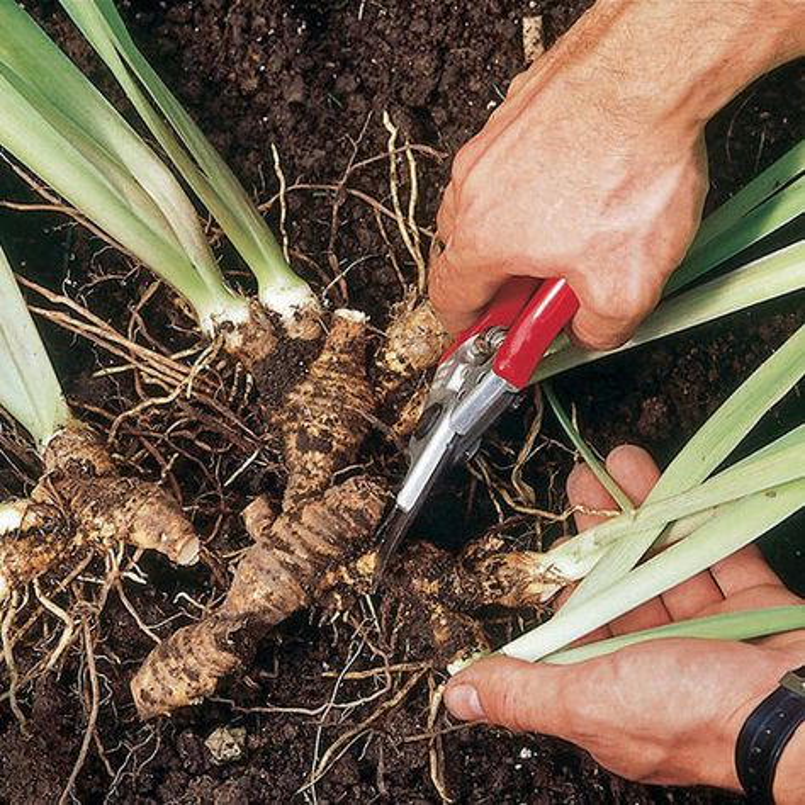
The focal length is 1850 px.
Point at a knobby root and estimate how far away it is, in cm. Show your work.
Position in the image: (260, 593)
Endpoints: (141, 712), (376, 484)
Apparent size = √((376 - 141)² + (712 - 484)²) = 327 px
Actual size ≈ 14.0 cm
Distance = focal length × actual size / apparent size = 1850 × 14.0 / 327 = 79.2 cm
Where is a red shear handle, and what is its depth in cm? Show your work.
Position in the image: (535, 332)
Endpoints: (505, 379), (566, 281)
Apparent size = √((566 - 505)² + (379 - 281)²) = 115 px
Actual size ≈ 4.5 cm
Distance = focal length × actual size / apparent size = 1850 × 4.5 / 115 = 72.4 cm
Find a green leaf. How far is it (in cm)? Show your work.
Position in the image: (586, 450)
Endpoints: (542, 384), (627, 510)
Apparent size = √((627 - 542)² + (510 - 384)²) = 152 px
Actual size ≈ 6.4 cm
Distance = focal length × actual size / apparent size = 1850 × 6.4 / 152 = 77.9 cm
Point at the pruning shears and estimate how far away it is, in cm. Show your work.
Position in the image: (476, 389)
Endpoints: (374, 586), (547, 281)
Apparent size = √((547 - 374)² + (586 - 281)²) = 351 px
Actual size ≈ 14.1 cm
Distance = focal length × actual size / apparent size = 1850 × 14.1 / 351 = 74.3 cm
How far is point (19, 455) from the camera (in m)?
0.847
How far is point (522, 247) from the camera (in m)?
0.700
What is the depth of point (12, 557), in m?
0.805
